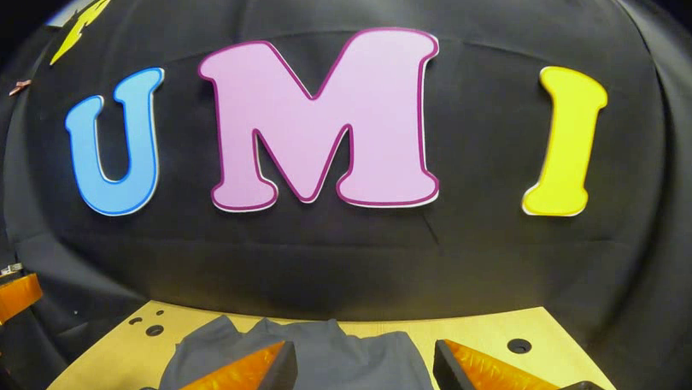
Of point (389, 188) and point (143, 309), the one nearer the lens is point (389, 188).
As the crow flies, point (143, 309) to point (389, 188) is 0.793 metres.
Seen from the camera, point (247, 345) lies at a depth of 0.460 metres.
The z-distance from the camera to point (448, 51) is 0.322 metres.
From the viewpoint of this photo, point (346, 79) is 0.347 metres away.
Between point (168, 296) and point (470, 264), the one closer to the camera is point (470, 264).
